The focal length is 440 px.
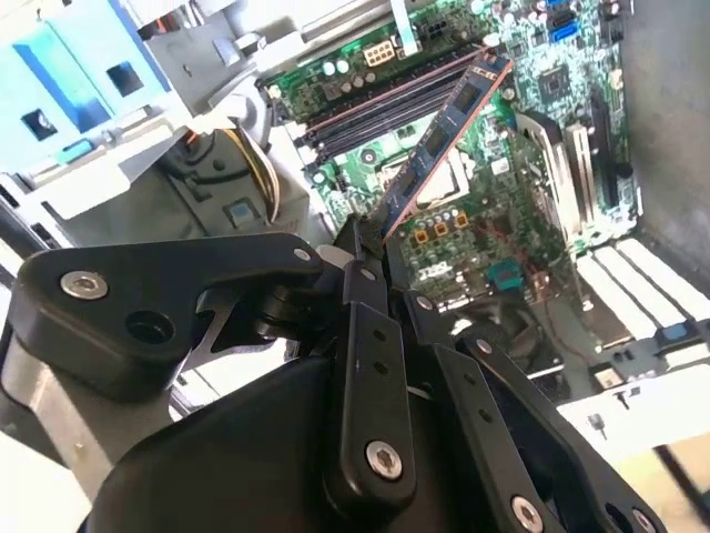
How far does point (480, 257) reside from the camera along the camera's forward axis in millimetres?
403

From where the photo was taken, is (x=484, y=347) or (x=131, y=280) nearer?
(x=131, y=280)

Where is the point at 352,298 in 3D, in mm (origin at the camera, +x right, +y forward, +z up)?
(0, 106, -8)

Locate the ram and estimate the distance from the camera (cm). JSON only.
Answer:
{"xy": [444, 138], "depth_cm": 14.2}

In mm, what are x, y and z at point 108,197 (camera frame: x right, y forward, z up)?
(-117, 207, 33)

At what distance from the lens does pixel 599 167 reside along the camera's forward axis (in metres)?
0.352

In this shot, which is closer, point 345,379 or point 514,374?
point 345,379

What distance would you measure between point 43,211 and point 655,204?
42.1cm

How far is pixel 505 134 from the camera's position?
1.089ft

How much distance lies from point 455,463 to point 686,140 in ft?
1.032

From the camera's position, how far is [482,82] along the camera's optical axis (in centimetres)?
13.6

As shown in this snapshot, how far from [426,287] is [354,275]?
0.307m

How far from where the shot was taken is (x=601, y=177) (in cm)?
35.8

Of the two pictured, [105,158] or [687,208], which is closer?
[105,158]

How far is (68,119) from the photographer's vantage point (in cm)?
17.7

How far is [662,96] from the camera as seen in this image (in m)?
0.289

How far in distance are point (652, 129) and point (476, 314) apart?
0.186 metres

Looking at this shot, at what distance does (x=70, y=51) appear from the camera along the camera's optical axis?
16.5 centimetres
